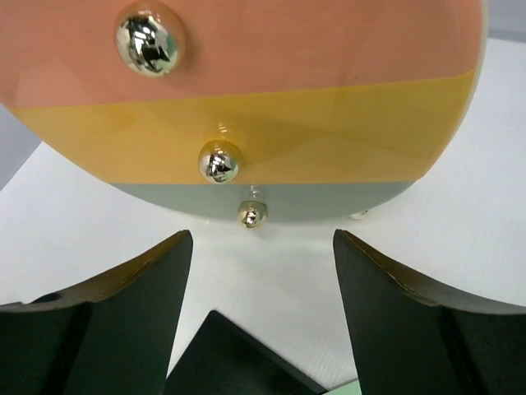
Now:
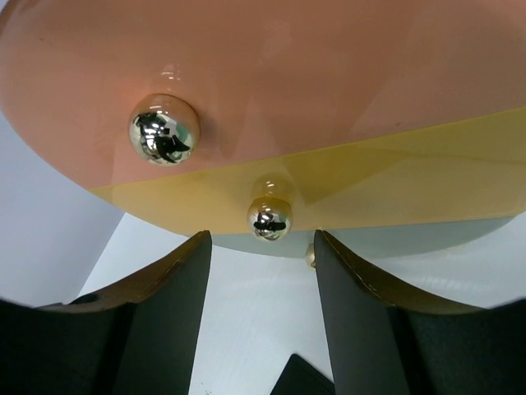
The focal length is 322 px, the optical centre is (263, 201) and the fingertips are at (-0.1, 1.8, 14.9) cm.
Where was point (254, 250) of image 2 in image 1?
[178, 207]
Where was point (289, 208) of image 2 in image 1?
[240, 154]
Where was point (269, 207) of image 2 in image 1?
[221, 149]
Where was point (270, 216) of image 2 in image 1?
[222, 159]
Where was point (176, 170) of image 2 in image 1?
[131, 95]
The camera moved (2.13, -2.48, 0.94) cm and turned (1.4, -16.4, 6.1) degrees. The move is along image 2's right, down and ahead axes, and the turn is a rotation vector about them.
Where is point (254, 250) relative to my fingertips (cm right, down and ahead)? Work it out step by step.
Match in image 1: (178, 207)
Lens distortion: small
With the camera's turn undone = (178, 207) rotated by (-1.4, 16.4, -6.1) degrees = (273, 218)
Disparity in y = 218 - 250 = -32 px
Pixels from centre = 218 - 201 = 17 px
Depth = (focal length * move down - pixels from centre * move ahead) / disparity = (322 * (-2.48) - 17 * 0.94) / (-32) = (-798.56 - 15.98) / (-32) = -814.54 / (-32) = 25.5 cm
Right of the camera = (x - centre x) * depth / focal length = (254 - 263) * 25.5 / 322 = -0.7 cm
Down from the camera = (y - centre y) * depth / focal length = (250 - 201) * 25.5 / 322 = 3.9 cm
From the fingertips = (right, down, depth) - fingertips = (-0.7, 3.9, 25.5) - (-0.1, 1.8, 14.9) = (-0.6, 2.1, 10.6) cm
Between the fingers? no
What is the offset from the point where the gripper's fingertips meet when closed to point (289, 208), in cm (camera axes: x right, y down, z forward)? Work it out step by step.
Match in image 1: (240, 154)
Lens distortion: small
With the camera's turn undone = (240, 154) rotated by (-1.4, 16.4, -6.1) degrees = (328, 159)
Disparity in y = 159 - 208 = -49 px
Pixels from centre = 159 - 201 = -42 px
Depth = (focal length * move down - pixels from centre * move ahead) / disparity = (322 * (-2.48) - (-42) * 0.94) / (-49) = (-798.56 - (-39.48)) / (-49) = -759.08 / (-49) = 15.5 cm
Right of the camera = (x - centre x) * depth / focal length = (289 - 263) * 15.5 / 322 = 1.3 cm
Down from the camera = (y - centre y) * depth / focal length = (208 - 201) * 15.5 / 322 = 0.3 cm
From the fingertips = (right, down, depth) - fingertips = (1.3, 0.3, 15.5) - (-0.1, 1.8, 14.9) = (1.4, -1.5, 0.6) cm
Between the fingers? maybe
